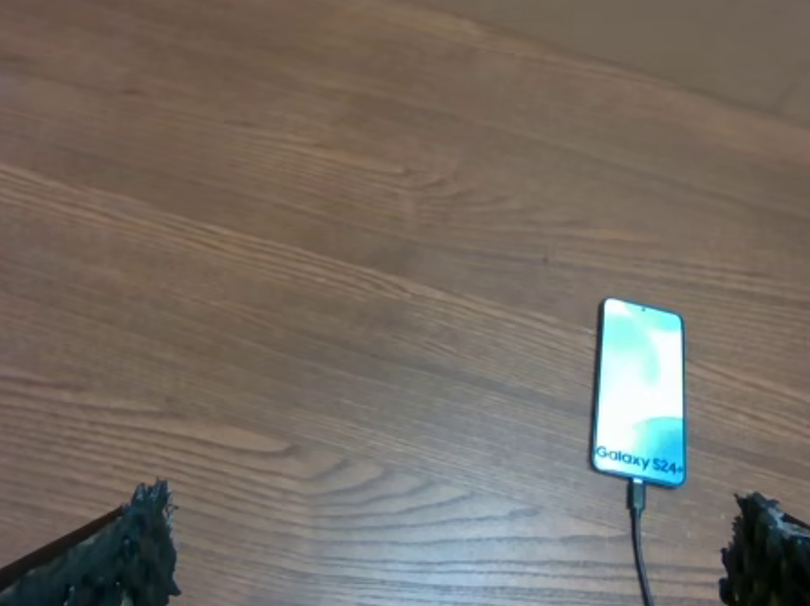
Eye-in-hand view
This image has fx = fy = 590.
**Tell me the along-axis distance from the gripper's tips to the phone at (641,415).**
Approximately 324 millimetres

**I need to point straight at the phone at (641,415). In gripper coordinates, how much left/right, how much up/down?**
147 millimetres to the right, then 204 millimetres down

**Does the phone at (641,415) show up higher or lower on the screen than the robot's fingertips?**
Higher

